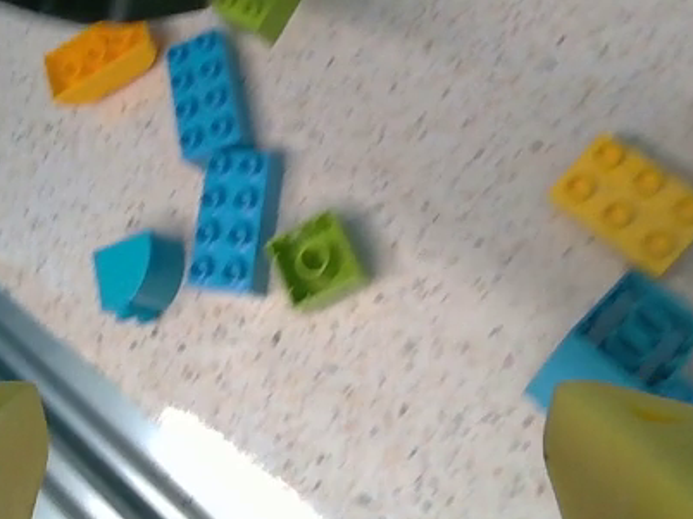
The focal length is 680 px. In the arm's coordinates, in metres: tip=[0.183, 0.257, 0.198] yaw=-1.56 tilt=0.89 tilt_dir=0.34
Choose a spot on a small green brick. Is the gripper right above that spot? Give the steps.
Small green brick: pixel (321, 269)
Where the gripper would land: (477, 417)
Gap right in the image ~ -0.052 m
Gap up in the image ~ 0.058 m
Image right, in the arm's axes = (cos(yaw), sin(yaw)) = (cos(-1.56), sin(-1.56)) = (0.011, -1.000)
Image up, in the arm's axes = (-sin(yaw), cos(yaw)) = (1.000, 0.011)
Move = gap right * image right + gap up * image up = -0.052 * (0.011, -1.000) + 0.058 * (1.000, 0.011) = (0.057, 0.053) m
Goal = tip + move = (0.183, 0.257) + (0.057, 0.053) = (0.240, 0.310) m
Length of the move = sqrt(0.057**2 + 0.053**2) = 0.078 m
Lined up (within 0.02 m)? 0.078 >= 0.02, so no
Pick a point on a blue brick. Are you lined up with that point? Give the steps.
Blue brick: pixel (237, 218)
Where the gripper would land: (477, 417)
Gap right in the image ~ -0.093 m
Gap up in the image ~ 0.084 m
Image right, in the arm's axes = (cos(yaw), sin(yaw)) = (cos(-1.56), sin(-1.56)) = (0.011, -1.000)
Image up, in the arm's axes = (-sin(yaw), cos(yaw)) = (1.000, 0.011)
Move = gap right * image right + gap up * image up = -0.093 * (0.011, -1.000) + 0.084 * (1.000, 0.011) = (0.083, 0.094) m
Goal = tip + move = (0.183, 0.257) + (0.083, 0.094) = (0.266, 0.351) m
Length of the move = sqrt(0.083**2 + 0.094**2) = 0.125 m
Lined up (within 0.02 m)? 0.125 >= 0.02, so no
